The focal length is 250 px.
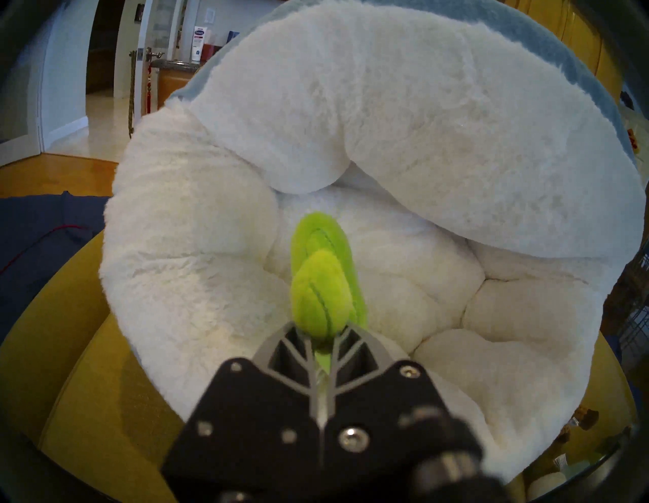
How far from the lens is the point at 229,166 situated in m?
0.18

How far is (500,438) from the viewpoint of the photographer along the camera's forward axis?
146mm

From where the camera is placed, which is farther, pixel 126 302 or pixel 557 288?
pixel 557 288

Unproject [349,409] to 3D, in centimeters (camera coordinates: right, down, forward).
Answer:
(0.7, 4.2, 6.2)

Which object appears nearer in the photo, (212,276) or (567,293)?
(212,276)

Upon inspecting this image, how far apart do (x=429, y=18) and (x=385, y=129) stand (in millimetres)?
60

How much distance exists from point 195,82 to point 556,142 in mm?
234

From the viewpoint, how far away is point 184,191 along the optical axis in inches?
6.26

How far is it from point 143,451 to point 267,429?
0.23m

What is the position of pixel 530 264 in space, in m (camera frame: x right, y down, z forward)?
(0.251, 0.015, 0.269)

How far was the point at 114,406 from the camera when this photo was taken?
0.625ft

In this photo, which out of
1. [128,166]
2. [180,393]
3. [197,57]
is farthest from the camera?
[197,57]

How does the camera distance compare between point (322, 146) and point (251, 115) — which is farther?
point (322, 146)

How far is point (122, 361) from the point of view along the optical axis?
0.23m

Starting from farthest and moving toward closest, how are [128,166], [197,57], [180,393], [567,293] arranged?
1. [197,57]
2. [567,293]
3. [128,166]
4. [180,393]

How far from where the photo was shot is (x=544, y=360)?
19.1cm

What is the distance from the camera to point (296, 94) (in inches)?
5.16

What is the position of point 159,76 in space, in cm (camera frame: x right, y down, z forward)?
(-78.5, -83.3, 97.9)

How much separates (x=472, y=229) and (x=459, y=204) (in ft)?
0.15

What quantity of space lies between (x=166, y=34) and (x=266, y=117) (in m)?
1.96

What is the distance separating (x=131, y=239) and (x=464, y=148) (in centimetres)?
20.9

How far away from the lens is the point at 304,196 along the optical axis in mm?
301

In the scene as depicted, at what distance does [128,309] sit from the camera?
0.440 ft
